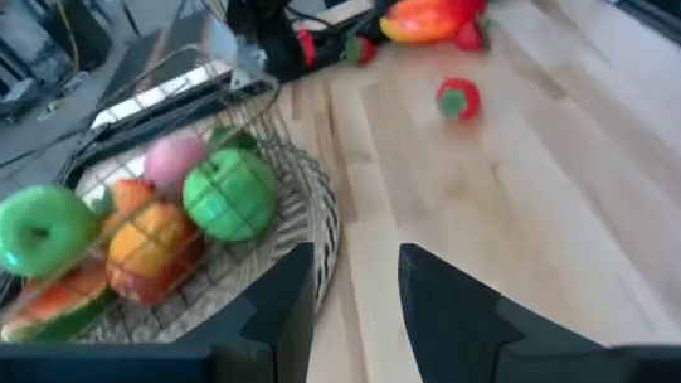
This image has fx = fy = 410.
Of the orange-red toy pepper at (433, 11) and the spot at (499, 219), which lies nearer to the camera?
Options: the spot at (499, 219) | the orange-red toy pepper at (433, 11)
the spot at (499, 219)
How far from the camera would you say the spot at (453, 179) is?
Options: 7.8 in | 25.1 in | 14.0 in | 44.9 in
14.0 in
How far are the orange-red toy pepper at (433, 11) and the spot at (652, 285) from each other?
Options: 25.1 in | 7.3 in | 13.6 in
13.6 in
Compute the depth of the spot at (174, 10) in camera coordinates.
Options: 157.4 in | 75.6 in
157.4 in
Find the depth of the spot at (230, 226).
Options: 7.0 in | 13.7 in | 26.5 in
13.7 in
